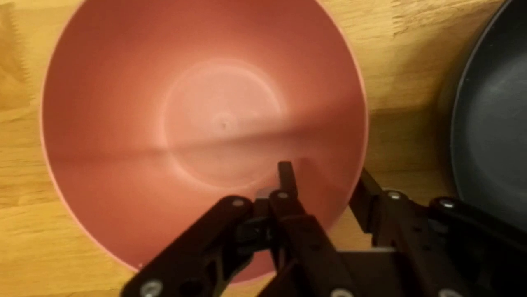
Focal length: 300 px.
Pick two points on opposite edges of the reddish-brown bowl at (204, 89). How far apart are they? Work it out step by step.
True size: about 14.9 cm
Opposite edges: (41, 134), (366, 134)
Apparent size = 366 - 41 = 325 px
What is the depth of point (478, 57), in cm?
17.4
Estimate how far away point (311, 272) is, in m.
0.075
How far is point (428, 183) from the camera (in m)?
0.205
